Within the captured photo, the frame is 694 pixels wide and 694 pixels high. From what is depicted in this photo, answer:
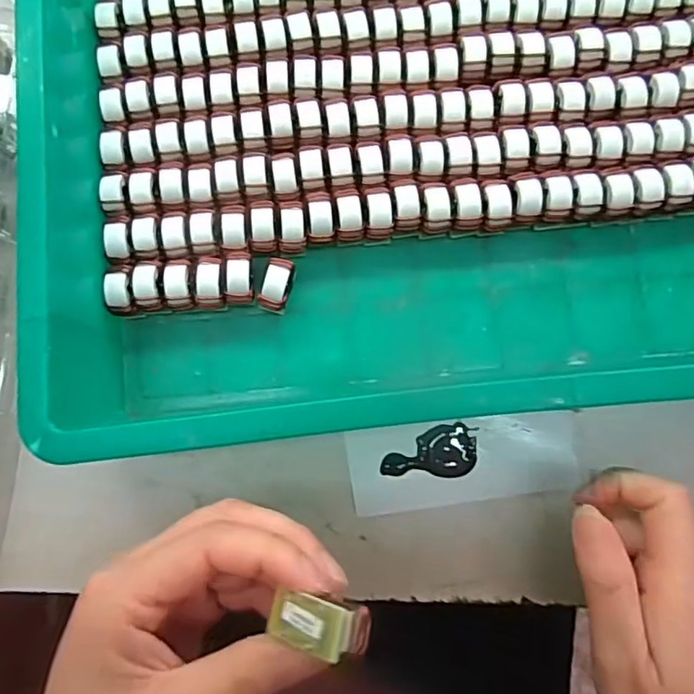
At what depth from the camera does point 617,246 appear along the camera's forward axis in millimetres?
316

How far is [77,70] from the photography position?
26.5 cm

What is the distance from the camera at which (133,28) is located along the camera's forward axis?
28.9 centimetres

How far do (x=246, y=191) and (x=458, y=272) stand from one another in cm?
12.1

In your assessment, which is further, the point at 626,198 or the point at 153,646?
the point at 626,198

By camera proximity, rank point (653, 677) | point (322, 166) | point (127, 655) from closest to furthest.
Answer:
point (127, 655), point (653, 677), point (322, 166)

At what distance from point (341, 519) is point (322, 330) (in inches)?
3.87

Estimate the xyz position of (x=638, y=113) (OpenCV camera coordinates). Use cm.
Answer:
(14.9, -12.2, 29.8)

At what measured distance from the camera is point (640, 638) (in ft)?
0.748

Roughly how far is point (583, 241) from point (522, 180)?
0.181ft

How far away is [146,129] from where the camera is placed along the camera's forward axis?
0.281 meters

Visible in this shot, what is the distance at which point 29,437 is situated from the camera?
216 millimetres

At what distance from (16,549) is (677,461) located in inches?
13.78

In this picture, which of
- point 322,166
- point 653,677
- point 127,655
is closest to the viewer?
point 127,655

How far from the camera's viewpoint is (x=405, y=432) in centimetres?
30.4

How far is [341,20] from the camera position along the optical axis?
0.960ft

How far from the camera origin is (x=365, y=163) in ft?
0.936

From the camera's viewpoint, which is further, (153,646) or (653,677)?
(653,677)

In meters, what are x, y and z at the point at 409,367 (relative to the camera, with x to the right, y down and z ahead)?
(0.032, 0.010, 0.304)

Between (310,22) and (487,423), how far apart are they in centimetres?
23.5

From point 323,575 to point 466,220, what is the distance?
18.6cm

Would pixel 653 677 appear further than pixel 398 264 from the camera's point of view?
No

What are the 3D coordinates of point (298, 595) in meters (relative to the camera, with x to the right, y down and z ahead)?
(-0.015, 0.074, 0.175)
